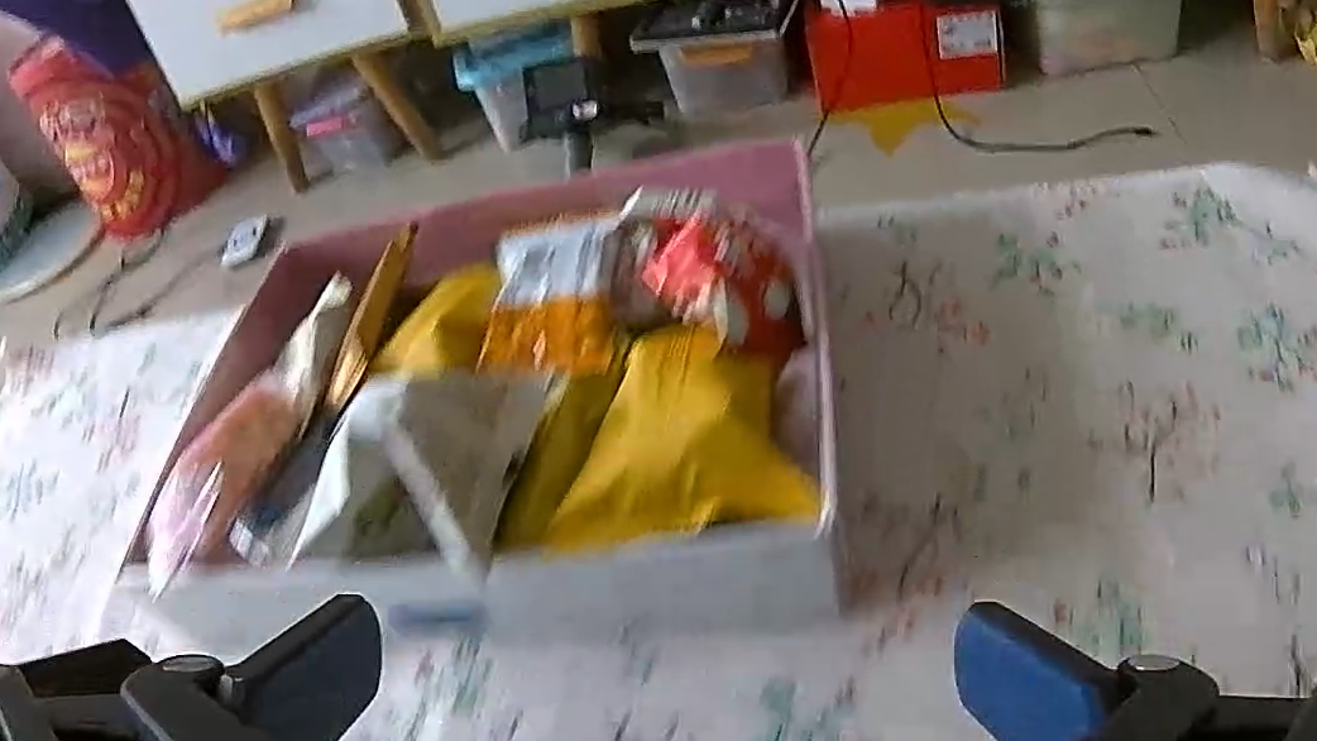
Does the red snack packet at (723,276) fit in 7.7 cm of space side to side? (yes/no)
Yes.
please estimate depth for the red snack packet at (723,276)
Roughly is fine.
Approx. 11 in.
